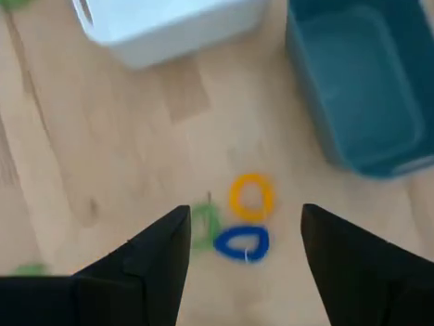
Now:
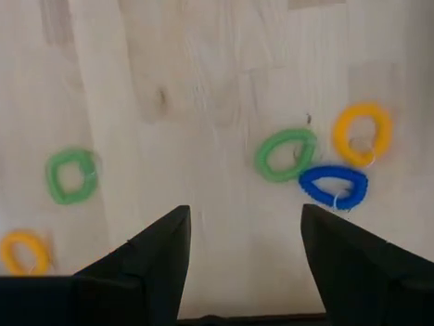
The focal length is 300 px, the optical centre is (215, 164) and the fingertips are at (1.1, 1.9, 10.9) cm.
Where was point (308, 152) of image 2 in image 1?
[215, 222]
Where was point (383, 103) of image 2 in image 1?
[261, 171]
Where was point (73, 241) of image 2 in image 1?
out of view
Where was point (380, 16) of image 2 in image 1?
[238, 114]
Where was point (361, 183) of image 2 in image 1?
[263, 235]
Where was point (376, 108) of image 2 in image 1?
[257, 175]
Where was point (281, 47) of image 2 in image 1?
[175, 149]
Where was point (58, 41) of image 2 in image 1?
[8, 182]
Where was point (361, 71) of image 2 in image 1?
[238, 153]
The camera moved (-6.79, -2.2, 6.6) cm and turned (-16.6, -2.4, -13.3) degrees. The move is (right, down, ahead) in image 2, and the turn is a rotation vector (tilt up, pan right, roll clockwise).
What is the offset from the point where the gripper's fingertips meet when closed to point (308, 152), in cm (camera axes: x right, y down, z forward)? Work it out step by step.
In image 1: (215, 222)
Lens distortion: small
With the camera's turn undone = (215, 222) rotated by (16.6, 2.4, 13.3) degrees = (224, 135)
Parallax in x = 224 - 308 = -84 px
Pixels from centre = 224 - 215 = 9 px
Depth = (focal length * move right - pixels from centre * move ahead) / parallax = (300 * (-6.79) - 9 * 6.6) / (-84) = (-2037 - 59.4) / (-84) = -2096.4 / (-84) = 25.0 cm
Right of the camera = (x - centre x) * depth / focal length = (308 - 215) * 25.0 / 300 = 7.8 cm
Down from the camera = (y - centre y) * depth / focal length = (152 - 164) * 25.0 / 300 = -1.0 cm
Offset = (right, down, depth) - fingertips = (7.8, -1.0, 25.0) - (1.1, 1.9, 10.9) = (6.7, -2.9, 14.1) cm
Between the fingers? no
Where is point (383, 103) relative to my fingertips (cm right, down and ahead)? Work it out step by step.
In image 1: (261, 171)
Lens distortion: small
With the camera's turn undone = (261, 171) rotated by (16.6, 2.4, 13.3) degrees = (283, 95)
Parallax in x = 283 - 383 = -100 px
Pixels from centre = 283 - 215 = 68 px
Depth = (focal length * move right - pixels from centre * move ahead) / parallax = (300 * (-6.79) - 68 * 6.6) / (-100) = (-2037 - 448.8) / (-100) = -2485.8 / (-100) = 24.9 cm
Right of the camera ≈ 14.1 cm
Down from the camera ≈ -5.1 cm
Offset = (right, down, depth) - fingertips = (14.1, -5.1, 24.9) - (1.1, 1.9, 10.9) = (13.0, -7.0, 14.0) cm
Between the fingers? no
